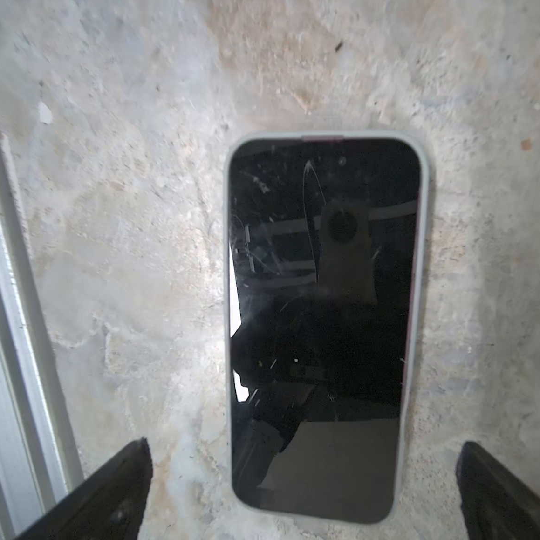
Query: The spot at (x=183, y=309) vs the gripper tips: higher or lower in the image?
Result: Higher.
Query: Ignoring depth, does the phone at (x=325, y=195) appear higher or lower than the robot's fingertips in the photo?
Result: Higher.
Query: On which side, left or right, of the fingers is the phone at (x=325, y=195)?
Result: Right.
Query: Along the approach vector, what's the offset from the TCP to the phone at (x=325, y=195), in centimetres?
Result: 5.5 cm.
